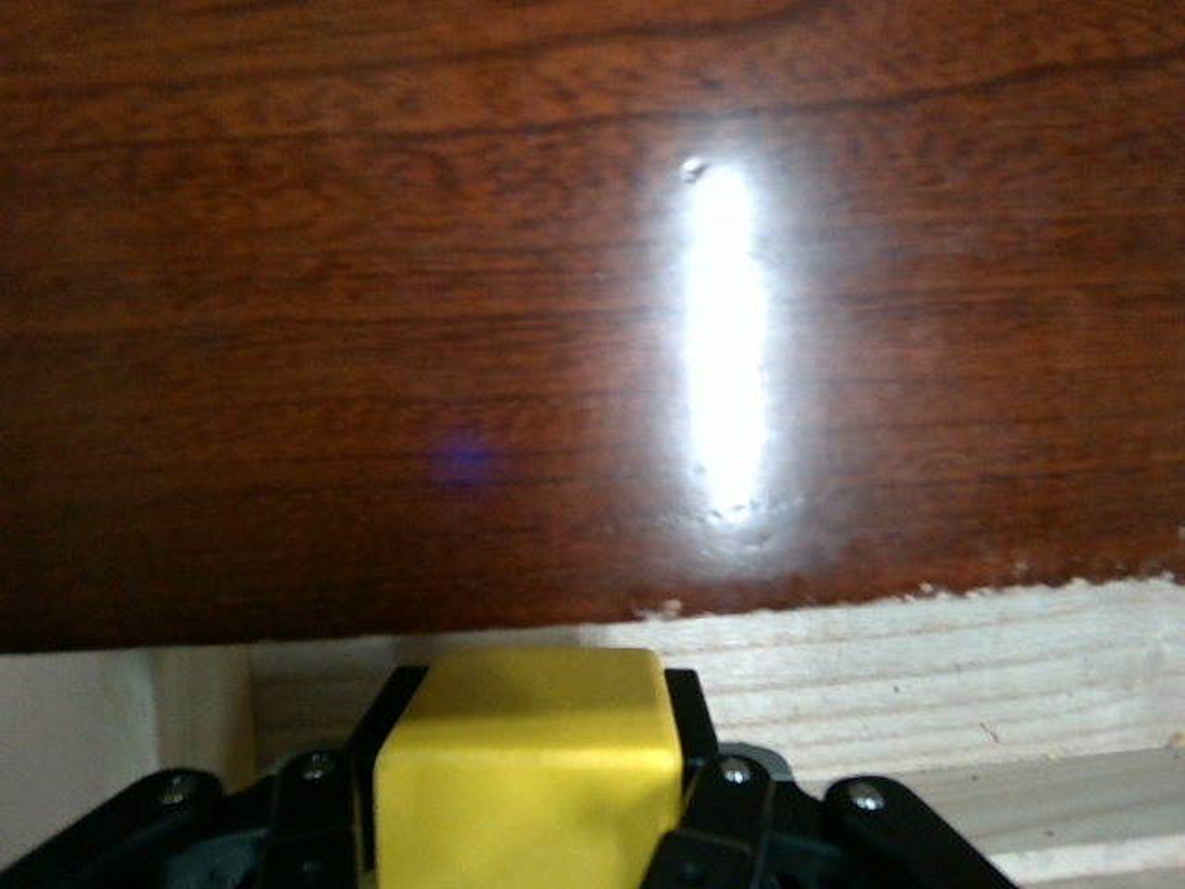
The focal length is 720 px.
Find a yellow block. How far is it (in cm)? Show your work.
Pixel: (528, 767)
Opposite edges: (376, 768), (680, 768)
Apparent size = 680 - 376 = 304 px
True size ~ 4.7 cm
Depth = focal length * true size / apparent size = 720 * 4.7 / 304 = 11.1 cm
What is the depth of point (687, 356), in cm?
10.9
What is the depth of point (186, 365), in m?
0.10
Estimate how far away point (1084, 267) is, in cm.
11.7
